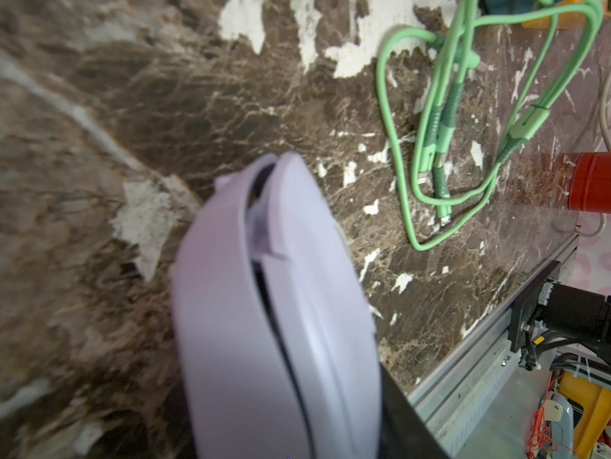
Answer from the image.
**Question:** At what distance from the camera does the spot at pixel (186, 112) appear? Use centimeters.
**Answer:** Roughly 7.5 cm.

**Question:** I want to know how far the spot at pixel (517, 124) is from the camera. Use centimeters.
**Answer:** Estimated at 18.5 cm.

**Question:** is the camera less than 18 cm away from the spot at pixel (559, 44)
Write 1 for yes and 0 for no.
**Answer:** 0

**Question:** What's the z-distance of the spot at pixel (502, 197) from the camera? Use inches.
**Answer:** Close to 9.2 in.

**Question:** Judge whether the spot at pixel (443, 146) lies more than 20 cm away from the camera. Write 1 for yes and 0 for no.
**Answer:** 0

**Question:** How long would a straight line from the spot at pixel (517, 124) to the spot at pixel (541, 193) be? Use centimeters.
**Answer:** It comes to 18.8 cm.

